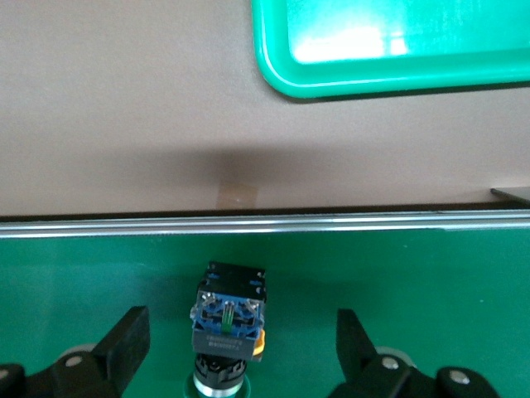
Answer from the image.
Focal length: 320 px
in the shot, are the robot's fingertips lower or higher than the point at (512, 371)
higher
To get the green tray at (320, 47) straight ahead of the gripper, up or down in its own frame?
up
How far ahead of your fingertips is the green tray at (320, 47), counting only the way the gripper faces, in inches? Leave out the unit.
2.6
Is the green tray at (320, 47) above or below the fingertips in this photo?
above
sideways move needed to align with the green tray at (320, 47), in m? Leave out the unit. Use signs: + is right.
0.047
